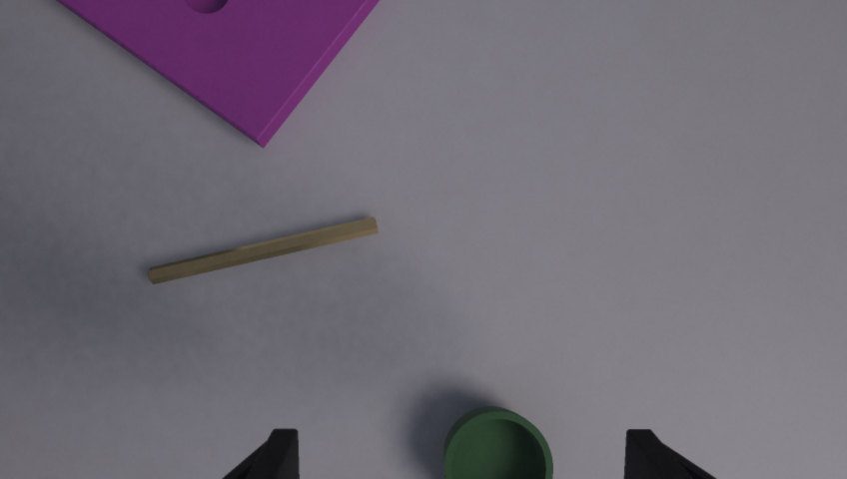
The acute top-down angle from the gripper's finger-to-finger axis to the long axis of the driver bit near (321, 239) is 14 degrees.
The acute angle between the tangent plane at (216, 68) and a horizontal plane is 0 degrees.
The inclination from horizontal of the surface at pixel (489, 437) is 0 degrees.
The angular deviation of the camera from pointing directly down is 8 degrees.
